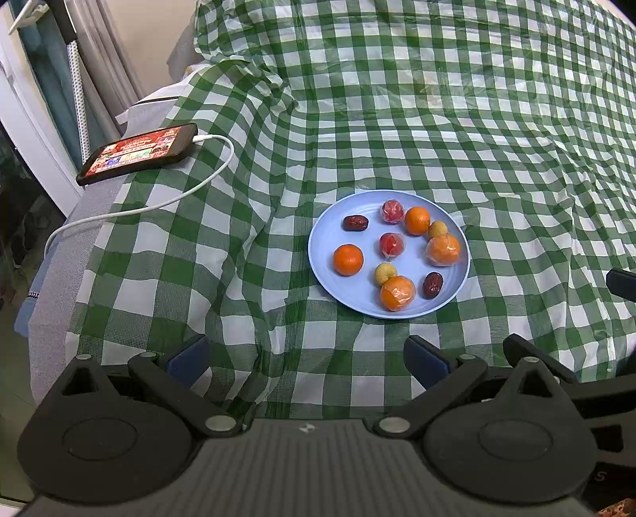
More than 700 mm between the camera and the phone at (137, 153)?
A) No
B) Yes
A
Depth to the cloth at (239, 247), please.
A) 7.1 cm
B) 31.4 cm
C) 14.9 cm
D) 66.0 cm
B
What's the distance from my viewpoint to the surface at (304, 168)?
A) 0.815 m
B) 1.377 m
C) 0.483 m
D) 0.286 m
C
